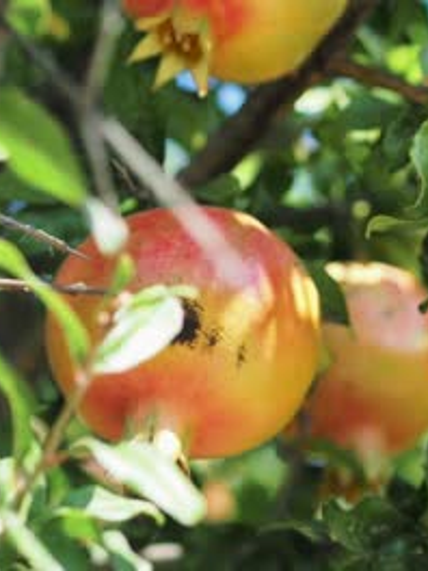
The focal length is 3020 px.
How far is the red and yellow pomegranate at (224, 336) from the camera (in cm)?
102.3
